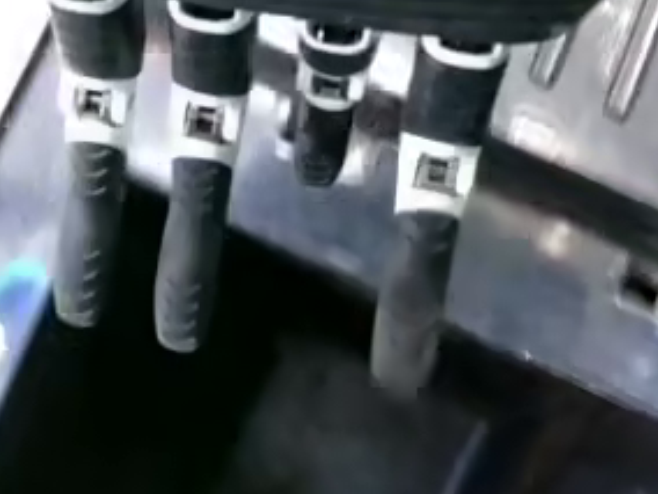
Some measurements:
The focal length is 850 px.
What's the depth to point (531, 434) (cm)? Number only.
46.8
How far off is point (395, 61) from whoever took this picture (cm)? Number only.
18.9
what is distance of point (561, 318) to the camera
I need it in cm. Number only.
20.1
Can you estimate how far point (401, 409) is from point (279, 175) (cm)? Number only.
30.8
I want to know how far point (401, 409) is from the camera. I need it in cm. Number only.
49.2
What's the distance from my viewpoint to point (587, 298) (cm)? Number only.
20.0
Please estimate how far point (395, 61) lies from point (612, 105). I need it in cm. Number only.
4.9
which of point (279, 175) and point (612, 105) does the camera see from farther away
point (279, 175)
